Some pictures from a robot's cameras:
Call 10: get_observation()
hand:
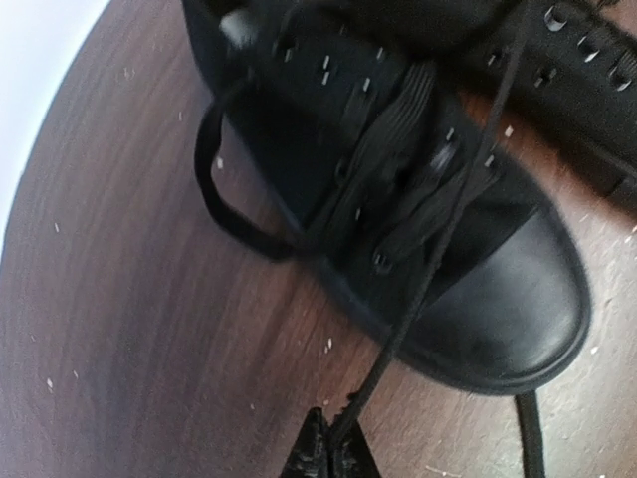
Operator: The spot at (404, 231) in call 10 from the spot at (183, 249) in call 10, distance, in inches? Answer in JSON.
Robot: {"answer_in": 5.2}
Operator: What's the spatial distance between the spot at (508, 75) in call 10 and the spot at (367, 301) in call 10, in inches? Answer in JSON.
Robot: {"answer_in": 3.9}
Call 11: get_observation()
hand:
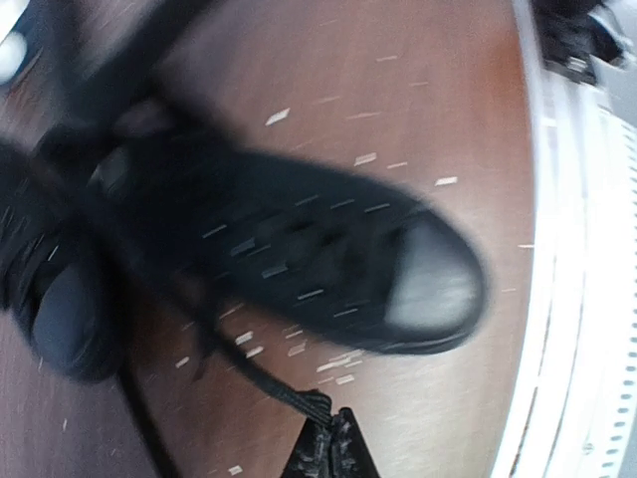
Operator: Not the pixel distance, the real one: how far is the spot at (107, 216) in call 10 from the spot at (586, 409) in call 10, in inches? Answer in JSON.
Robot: {"answer_in": 12.1}
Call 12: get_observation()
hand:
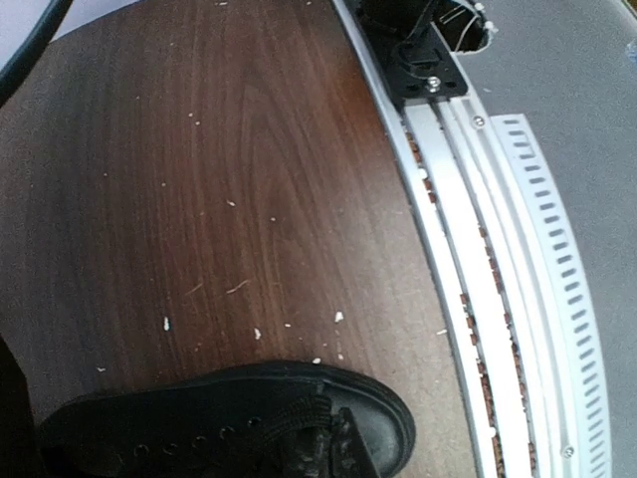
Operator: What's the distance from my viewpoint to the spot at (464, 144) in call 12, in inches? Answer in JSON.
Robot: {"answer_in": 9.3}
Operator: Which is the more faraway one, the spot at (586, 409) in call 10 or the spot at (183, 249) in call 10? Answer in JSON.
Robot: {"answer": "spot at (183, 249) in call 10"}
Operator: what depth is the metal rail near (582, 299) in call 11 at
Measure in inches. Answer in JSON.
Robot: {"answer_in": 7.3}
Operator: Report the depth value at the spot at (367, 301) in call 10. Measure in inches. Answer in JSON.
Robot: {"answer_in": 4.5}
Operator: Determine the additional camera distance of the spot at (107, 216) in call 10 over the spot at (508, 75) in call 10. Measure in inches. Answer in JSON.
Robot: {"answer_in": 4.0}
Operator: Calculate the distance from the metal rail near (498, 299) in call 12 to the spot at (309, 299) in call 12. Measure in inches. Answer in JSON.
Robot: {"answer_in": 5.2}
